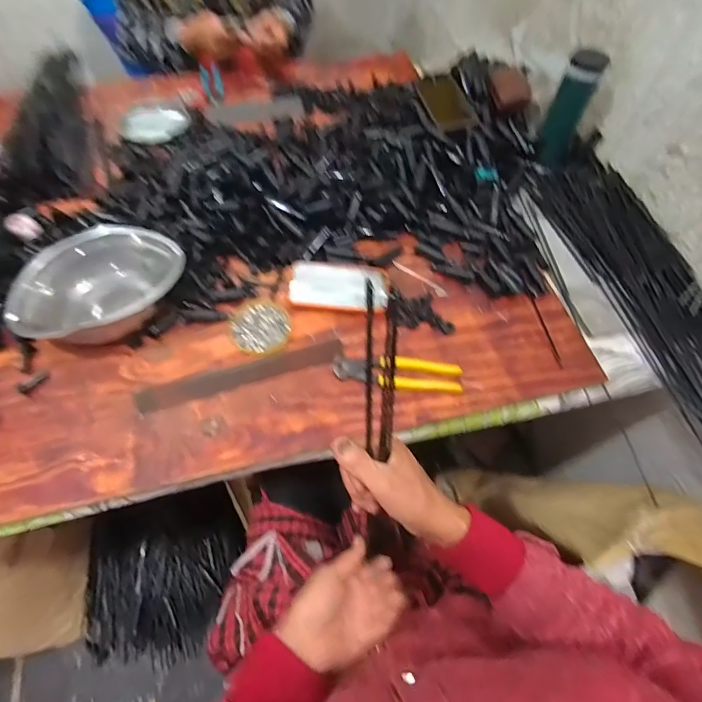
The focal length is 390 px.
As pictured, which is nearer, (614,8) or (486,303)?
(486,303)

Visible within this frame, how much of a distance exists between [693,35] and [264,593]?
949 mm

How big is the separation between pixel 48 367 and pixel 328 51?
1569 millimetres

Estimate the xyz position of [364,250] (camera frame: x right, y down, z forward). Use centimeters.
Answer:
(2.1, -16.1, 63.1)

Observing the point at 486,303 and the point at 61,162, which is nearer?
the point at 486,303

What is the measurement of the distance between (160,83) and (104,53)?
102.7 centimetres

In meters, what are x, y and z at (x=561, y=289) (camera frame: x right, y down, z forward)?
(0.334, -0.097, 0.625)

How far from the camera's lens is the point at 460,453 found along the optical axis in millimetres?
1203

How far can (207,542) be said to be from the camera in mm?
957

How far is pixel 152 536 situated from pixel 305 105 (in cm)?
105.0

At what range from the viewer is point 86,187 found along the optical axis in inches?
27.67

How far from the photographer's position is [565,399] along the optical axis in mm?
550

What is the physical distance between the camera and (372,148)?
0.738 m

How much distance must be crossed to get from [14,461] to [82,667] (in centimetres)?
83.5

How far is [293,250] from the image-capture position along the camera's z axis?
0.617 metres

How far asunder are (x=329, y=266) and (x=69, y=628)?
3.499 feet

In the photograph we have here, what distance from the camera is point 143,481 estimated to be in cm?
46.2

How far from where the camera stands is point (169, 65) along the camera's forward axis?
3.337 ft

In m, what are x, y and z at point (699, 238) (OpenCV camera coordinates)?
(0.529, -0.171, 0.599)

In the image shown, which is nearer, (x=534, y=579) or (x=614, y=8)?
(x=534, y=579)

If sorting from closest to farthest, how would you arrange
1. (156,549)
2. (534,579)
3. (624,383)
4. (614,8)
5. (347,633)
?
(534,579) < (347,633) < (624,383) < (614,8) < (156,549)

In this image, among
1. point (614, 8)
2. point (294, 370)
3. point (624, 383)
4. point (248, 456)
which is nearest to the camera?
point (248, 456)

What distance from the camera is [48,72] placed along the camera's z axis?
881 mm
